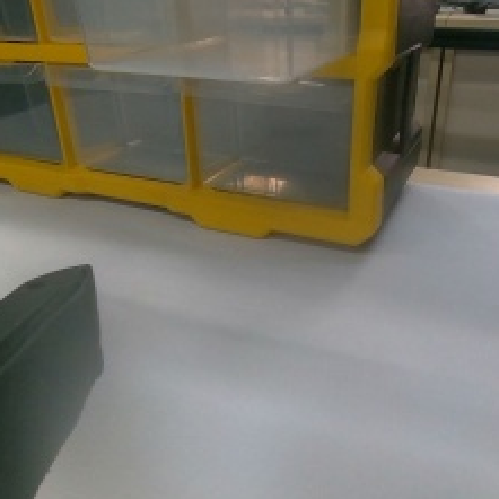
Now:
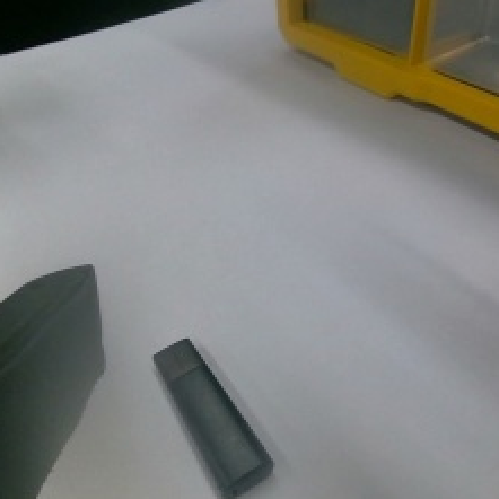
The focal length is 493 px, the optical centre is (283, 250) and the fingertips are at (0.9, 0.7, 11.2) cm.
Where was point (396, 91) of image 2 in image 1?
[61, 189]
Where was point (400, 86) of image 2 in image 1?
[63, 184]
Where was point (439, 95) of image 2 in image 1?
[92, 185]
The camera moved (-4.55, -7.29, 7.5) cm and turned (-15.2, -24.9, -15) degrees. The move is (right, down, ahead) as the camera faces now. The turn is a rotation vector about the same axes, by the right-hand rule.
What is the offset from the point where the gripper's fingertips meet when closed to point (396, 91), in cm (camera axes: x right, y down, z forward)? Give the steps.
In image 1: (61, 189)
Lens distortion: small
With the camera's turn undone = (61, 189) rotated by (15.2, 24.9, 15) degrees = (320, 31)
Disparity in x = 320 - 396 = -76 px
Pixels from centre = 320 - 283 = 37 px
Depth = (focal length * move right - pixels from centre * move ahead) / disparity = (493 * (-4.55) - 37 * 7.5) / (-76) = (-2243.15 - 277.5) / (-76) = -2520.65 / (-76) = 33.2 cm
Right of the camera = (x - centre x) * depth / focal length = (396 - 283) * 33.2 / 493 = 7.6 cm
Down from the camera = (y - centre y) * depth / focal length = (91 - 250) * 33.2 / 493 = -10.7 cm
Offset = (right, down, depth) - fingertips = (7.6, -10.7, 33.2) - (0.9, 0.7, 11.2) = (6.7, -11.4, 22.0) cm
Would the fingertips close on that exact spot? no
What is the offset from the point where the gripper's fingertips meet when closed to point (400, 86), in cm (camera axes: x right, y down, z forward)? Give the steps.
In image 1: (63, 184)
Lens distortion: small
With the camera's turn undone = (63, 184) rotated by (15.2, 24.9, 15) degrees = (323, 25)
Disparity in x = 323 - 400 = -77 px
Pixels from centre = 323 - 283 = 40 px
Depth = (focal length * move right - pixels from centre * move ahead) / disparity = (493 * (-4.55) - 40 * 7.5) / (-77) = (-2243.15 - 300) / (-77) = -2543.15 / (-77) = 33.0 cm
Right of the camera = (x - centre x) * depth / focal length = (400 - 283) * 33.0 / 493 = 7.8 cm
Down from the camera = (y - centre y) * depth / focal length = (86 - 250) * 33.0 / 493 = -11.0 cm
Offset = (right, down, depth) - fingertips = (7.8, -11.0, 33.0) - (0.9, 0.7, 11.2) = (6.9, -11.7, 21.8) cm
Would the fingertips close on that exact spot? no
